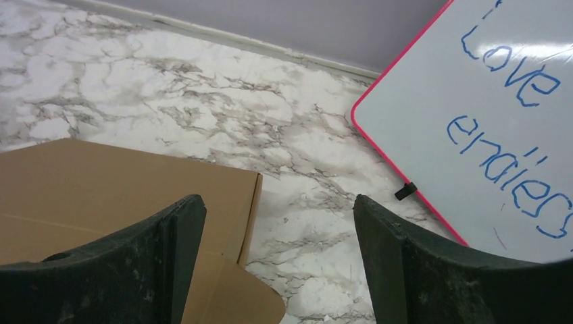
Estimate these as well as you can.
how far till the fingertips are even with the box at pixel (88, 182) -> 8.6 cm or so.
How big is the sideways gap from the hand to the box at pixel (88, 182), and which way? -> Probably 18.8 cm to the left.
